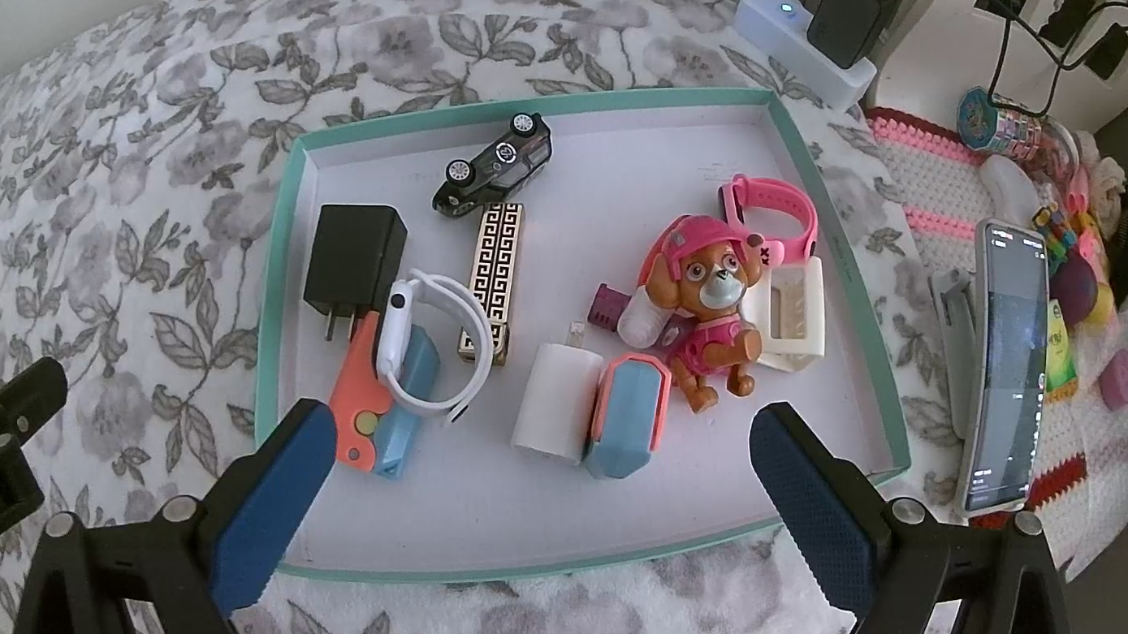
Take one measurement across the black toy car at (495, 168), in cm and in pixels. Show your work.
True size ≈ 7.2 cm
Edges: (438, 210), (549, 129)
Size in pixels = √((549 - 438)² + (210 - 129)²) = 137 px
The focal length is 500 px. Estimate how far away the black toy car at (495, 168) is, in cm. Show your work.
Distance = focal length · true size / size in pixels = 500 · 7.2 / 137 = 26.3 cm
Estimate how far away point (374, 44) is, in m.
0.34
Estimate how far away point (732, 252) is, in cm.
19.0
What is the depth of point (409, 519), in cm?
19.6
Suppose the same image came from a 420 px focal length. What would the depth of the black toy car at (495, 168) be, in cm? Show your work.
Distance = focal length · true size / size in pixels = 420 · 7.2 / 137 = 22.1 cm
